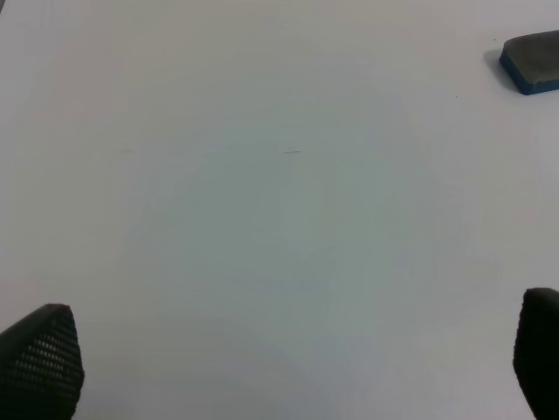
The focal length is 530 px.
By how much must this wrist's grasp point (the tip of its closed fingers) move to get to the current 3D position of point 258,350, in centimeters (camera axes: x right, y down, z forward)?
(-2.0, 6.6, 24.0)

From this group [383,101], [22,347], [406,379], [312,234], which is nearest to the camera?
[22,347]

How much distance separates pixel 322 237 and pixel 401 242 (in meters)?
0.060

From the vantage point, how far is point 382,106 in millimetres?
487

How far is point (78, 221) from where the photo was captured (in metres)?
0.417

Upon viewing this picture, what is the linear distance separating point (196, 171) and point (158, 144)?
46 millimetres

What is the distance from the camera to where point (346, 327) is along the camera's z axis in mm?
369

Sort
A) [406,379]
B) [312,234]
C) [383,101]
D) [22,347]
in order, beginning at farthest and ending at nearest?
[383,101] > [312,234] > [406,379] > [22,347]

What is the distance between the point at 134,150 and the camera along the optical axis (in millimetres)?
458

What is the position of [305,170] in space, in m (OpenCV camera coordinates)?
(0.020, -0.035, 0.446)

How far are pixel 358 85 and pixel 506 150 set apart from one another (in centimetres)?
14.3

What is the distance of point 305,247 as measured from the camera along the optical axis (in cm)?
40.4

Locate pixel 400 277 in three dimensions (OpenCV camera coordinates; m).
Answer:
(0.087, 0.048, 0.390)

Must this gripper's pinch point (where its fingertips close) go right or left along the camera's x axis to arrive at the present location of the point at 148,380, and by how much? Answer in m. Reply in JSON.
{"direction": "left", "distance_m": 0.091}

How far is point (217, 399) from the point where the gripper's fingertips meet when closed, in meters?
0.244

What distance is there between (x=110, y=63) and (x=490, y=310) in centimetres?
40.4

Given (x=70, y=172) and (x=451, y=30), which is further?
(x=451, y=30)

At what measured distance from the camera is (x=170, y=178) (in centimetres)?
44.1

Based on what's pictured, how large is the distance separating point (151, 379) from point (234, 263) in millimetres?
98

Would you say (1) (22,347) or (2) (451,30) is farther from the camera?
(2) (451,30)

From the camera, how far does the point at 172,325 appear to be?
369 millimetres

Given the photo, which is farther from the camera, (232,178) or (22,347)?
(232,178)

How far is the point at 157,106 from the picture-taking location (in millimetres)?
488

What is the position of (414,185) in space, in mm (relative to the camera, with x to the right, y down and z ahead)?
(108, -22, 437)

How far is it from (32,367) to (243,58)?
18.13 inches

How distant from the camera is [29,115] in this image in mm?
481

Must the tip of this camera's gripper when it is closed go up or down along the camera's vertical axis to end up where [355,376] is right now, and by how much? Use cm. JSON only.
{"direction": "down", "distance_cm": 8.0}
